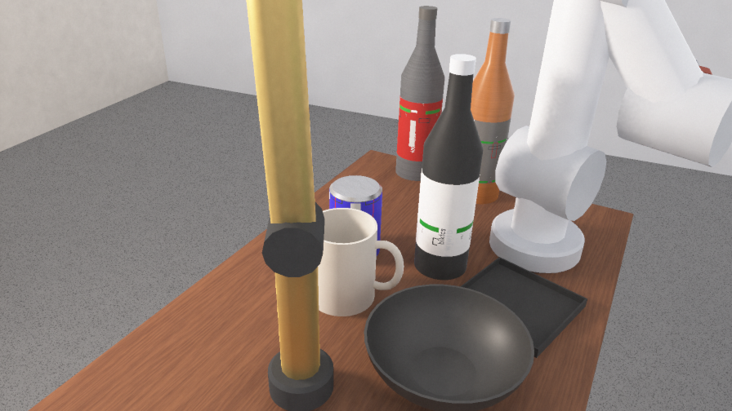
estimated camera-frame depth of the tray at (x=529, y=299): 75.3 centimeters
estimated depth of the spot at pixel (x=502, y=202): 98.5 centimeters
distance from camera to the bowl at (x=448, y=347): 67.0 centimeters
